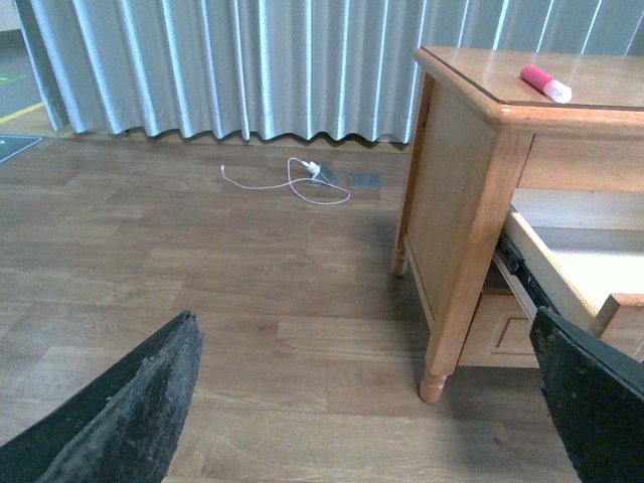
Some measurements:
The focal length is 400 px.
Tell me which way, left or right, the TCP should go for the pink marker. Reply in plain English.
For the pink marker, it's right.

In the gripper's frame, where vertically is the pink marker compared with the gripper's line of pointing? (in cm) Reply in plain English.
Around 0.4 cm up, I think.

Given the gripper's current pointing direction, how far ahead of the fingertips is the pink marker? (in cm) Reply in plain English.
About 33.6 cm.

